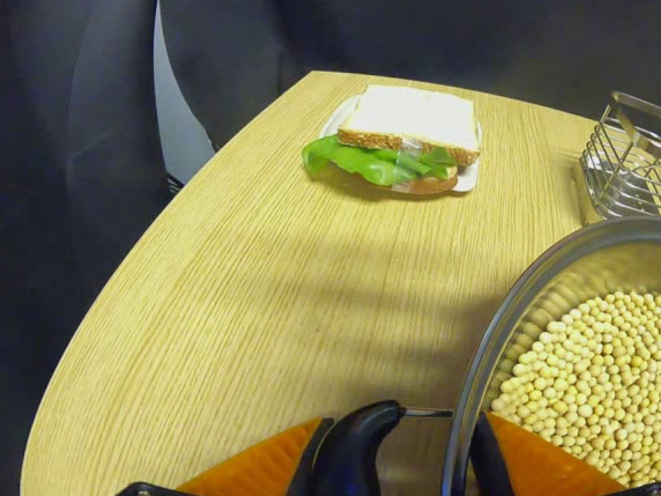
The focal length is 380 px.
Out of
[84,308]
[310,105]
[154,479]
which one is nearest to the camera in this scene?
[154,479]

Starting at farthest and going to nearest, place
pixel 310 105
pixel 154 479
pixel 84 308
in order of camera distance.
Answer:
pixel 84 308 → pixel 310 105 → pixel 154 479

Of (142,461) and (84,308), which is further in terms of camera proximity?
(84,308)

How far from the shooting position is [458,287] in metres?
0.218

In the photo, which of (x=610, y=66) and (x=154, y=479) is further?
(x=610, y=66)

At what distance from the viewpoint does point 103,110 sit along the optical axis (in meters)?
0.467

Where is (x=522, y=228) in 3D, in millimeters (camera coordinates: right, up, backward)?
(142, 18, -247)

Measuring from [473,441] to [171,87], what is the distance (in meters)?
0.690

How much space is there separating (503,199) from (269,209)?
0.603ft

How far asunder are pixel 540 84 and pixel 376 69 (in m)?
0.227

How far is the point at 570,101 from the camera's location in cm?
37.5

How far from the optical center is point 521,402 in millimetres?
149

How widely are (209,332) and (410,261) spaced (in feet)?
0.447

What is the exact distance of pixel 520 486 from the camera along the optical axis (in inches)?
2.87

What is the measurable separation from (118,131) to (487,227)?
22.33 inches

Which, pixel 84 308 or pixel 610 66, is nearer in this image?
pixel 610 66

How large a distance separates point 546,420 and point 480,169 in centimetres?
23.9

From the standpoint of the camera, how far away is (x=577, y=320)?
0.562ft

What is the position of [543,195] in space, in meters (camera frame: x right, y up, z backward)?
(0.177, 0.052, -0.270)

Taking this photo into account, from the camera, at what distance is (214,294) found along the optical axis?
0.227 metres

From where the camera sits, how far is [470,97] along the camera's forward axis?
402 mm

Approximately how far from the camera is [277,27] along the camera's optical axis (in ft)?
1.485

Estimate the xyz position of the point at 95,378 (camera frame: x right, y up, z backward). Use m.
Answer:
(-0.155, -0.090, -0.187)
